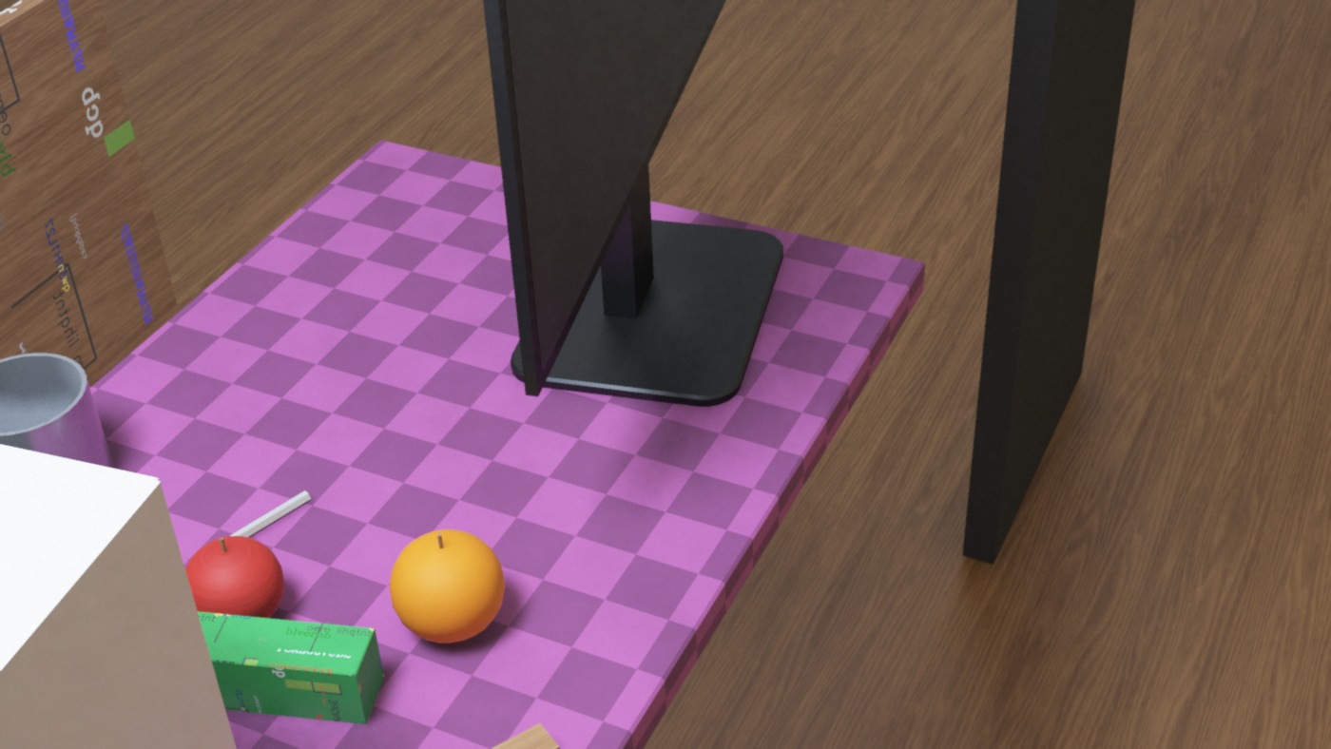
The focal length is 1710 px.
> What's the range from the camera to the monitor @ [578, 189]? (Unit: m)
about 1.04 meters
> Estimate depth: the spot at [1038, 150]. (Unit: m)
about 1.92 meters
> How far from the camera would you say the spot at [1243, 67] is? (Unit: m)
about 3.40 meters
> Which one is more distant from the lens: the spot at [96, 414] or the spot at [1065, 252]?
the spot at [1065, 252]
> Of the two, the spot at [1264, 748] and the spot at [278, 526], which is closest to the camera?
the spot at [278, 526]
> How far into the scene is the spot at [785, 703], counting from the camera? (Unit: m)
about 2.14 meters
> How far are the monitor @ [578, 189] and the spot at [1038, 150] from each other? (Unit: m)
about 1.01 meters
> need distance the spot at [278, 526] to the spot at [785, 703]
(Unit: m)
about 1.13 meters
